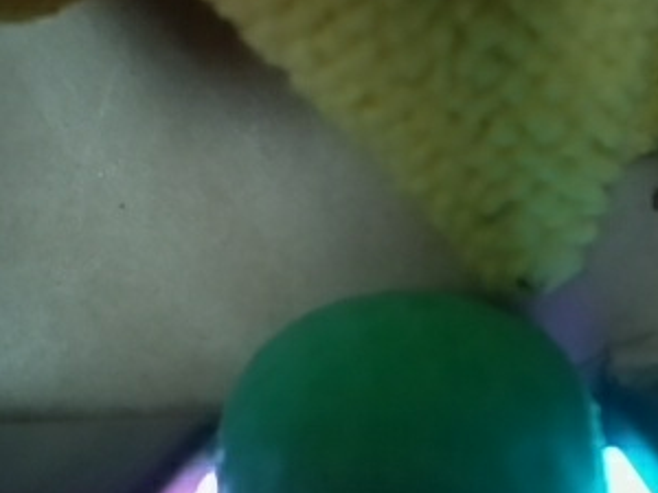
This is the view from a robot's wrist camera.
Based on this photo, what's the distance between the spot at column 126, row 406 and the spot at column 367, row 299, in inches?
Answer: The segment joining the spot at column 126, row 406 and the spot at column 367, row 299 has a length of 0.9 in.
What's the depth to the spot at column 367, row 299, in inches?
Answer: Along the camera's viewing axis, the spot at column 367, row 299 is 2.4 in out.
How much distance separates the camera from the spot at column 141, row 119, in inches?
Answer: In camera coordinates, the spot at column 141, row 119 has a depth of 2.5 in.
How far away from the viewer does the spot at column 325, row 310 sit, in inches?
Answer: The z-distance from the camera to the spot at column 325, row 310 is 2.5 in.
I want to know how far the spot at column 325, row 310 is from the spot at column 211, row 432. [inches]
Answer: distance from the spot at column 325, row 310 to the spot at column 211, row 432 is roughly 0.6 in
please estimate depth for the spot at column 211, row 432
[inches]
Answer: The estimated depth of the spot at column 211, row 432 from the camera is 2.6 in.
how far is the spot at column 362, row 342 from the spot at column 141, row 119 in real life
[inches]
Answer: The distance of the spot at column 141, row 119 from the spot at column 362, row 342 is about 1.1 in.
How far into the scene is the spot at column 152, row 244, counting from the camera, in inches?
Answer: The spot at column 152, row 244 appears at a camera distance of 2.5 in.
